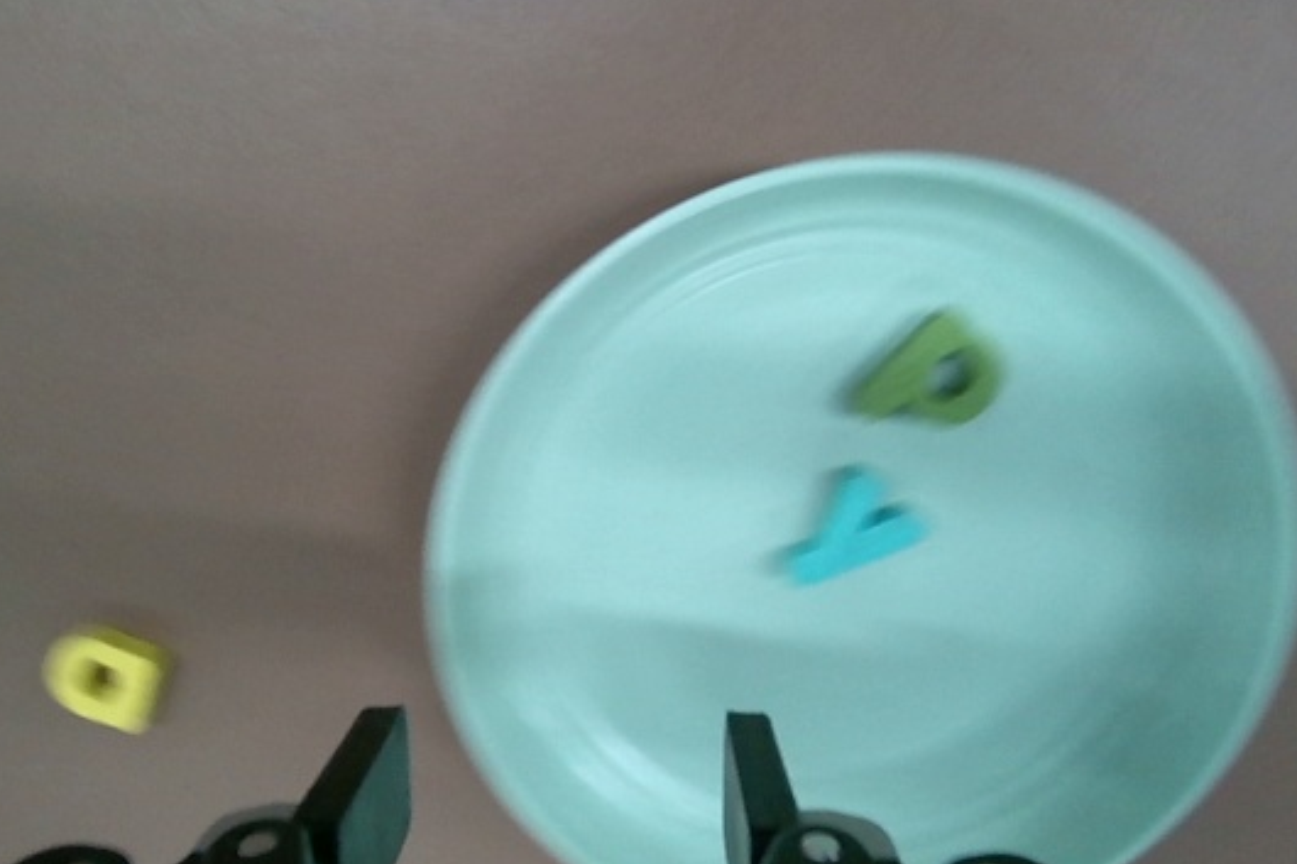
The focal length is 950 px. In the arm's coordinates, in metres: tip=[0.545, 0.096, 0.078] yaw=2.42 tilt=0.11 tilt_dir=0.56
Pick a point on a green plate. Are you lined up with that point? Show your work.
Green plate: at (1043, 676)
Going straight down, the gripper lands at: (596, 583)
Offset right in the image: about 0.117 m
Offset up in the image: about -0.028 m
Image right, in the arm's axes = (cos(yaw), sin(yaw)) = (cos(2.42), sin(2.42)) = (-0.751, 0.661)
Image up, in the arm's axes = (-sin(yaw), cos(yaw)) = (-0.661, -0.751)
Move = offset right * image right + offset up * image up = 0.117 * (-0.751, 0.661) + (-0.028) * (-0.661, -0.751) = (-0.069, 0.098) m
Target = tip + move = (0.545, 0.096) + (-0.069, 0.098) = (0.476, 0.194) m
Distance to move = sqrt((-0.069)^2 + 0.098^2) = 0.120 m
Lined up (within 0.02 m)? 0.120 >= 0.02, so no
